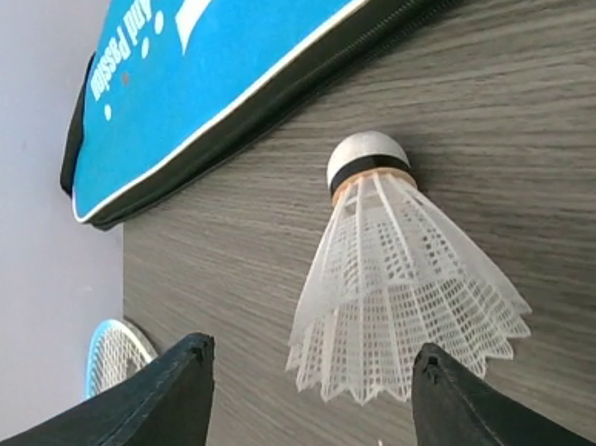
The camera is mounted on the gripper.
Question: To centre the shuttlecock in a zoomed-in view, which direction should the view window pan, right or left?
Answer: Right

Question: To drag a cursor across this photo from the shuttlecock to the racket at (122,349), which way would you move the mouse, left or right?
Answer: Left

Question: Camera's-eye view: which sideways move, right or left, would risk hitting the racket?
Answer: Left

